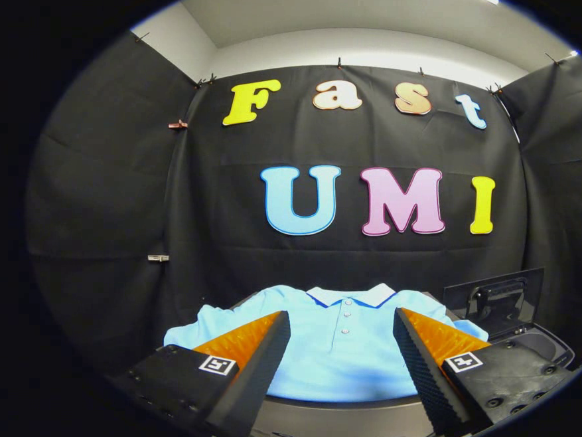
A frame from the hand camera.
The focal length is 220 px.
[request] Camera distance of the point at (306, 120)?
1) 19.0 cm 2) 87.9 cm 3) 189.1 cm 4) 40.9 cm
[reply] 2)
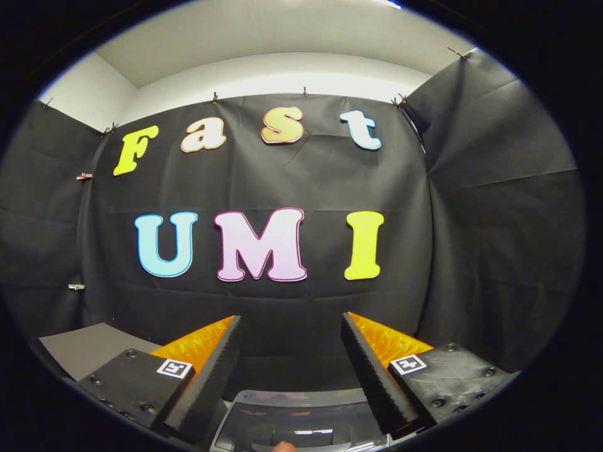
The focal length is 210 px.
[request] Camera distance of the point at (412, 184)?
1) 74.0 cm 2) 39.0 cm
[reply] 1)
